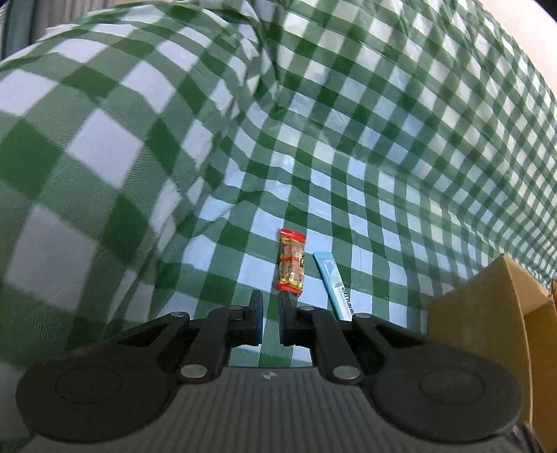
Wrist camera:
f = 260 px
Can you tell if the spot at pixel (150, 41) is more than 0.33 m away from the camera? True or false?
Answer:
false
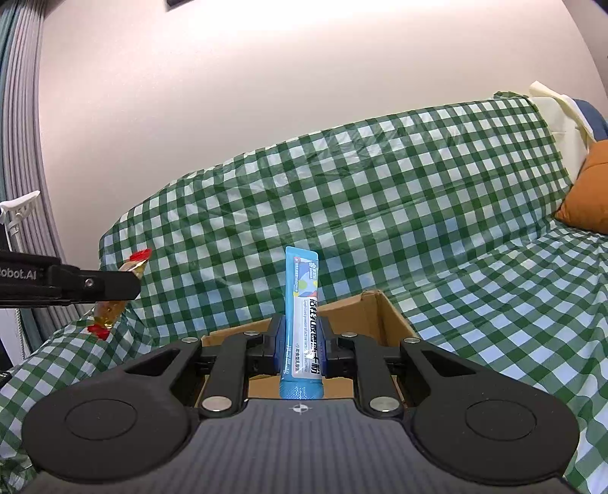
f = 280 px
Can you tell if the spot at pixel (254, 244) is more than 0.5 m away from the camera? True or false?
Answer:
true
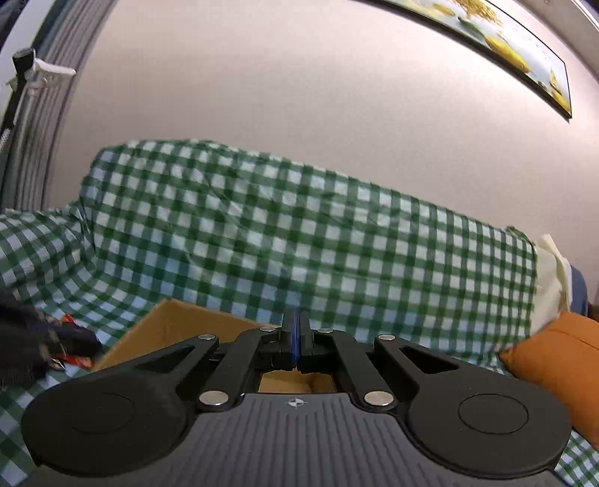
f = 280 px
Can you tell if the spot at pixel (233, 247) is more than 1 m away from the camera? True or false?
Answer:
false
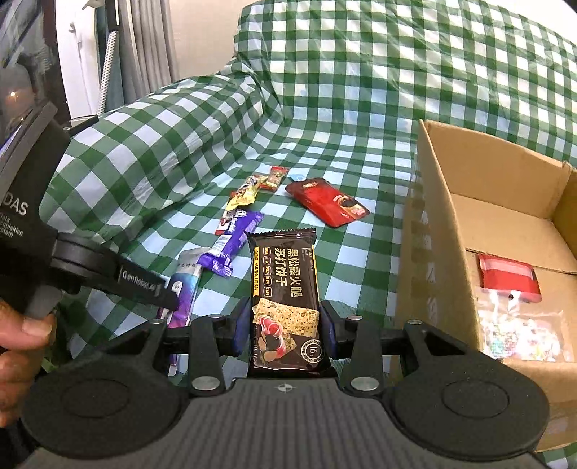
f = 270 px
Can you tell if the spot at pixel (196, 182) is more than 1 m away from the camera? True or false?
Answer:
false
